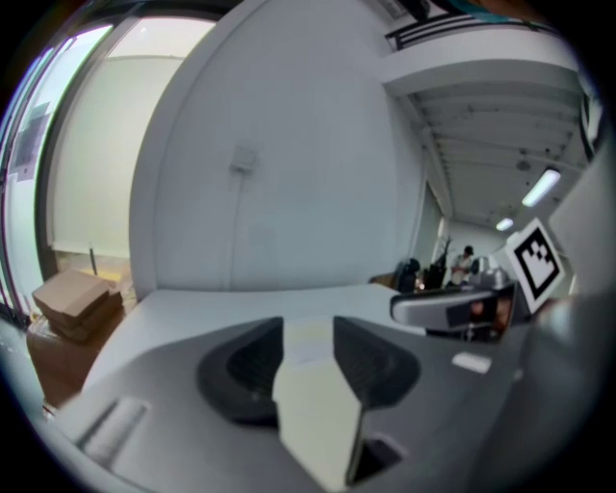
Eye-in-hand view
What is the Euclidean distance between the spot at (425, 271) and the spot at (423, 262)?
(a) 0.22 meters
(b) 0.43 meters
a
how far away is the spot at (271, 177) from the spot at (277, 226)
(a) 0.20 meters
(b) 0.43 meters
a
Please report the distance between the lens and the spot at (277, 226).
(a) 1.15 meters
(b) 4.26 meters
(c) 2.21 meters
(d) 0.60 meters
d
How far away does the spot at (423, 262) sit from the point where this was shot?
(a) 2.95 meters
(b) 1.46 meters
a
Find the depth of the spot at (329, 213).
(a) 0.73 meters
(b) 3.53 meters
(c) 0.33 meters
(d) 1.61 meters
a
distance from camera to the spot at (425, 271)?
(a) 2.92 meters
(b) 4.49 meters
a
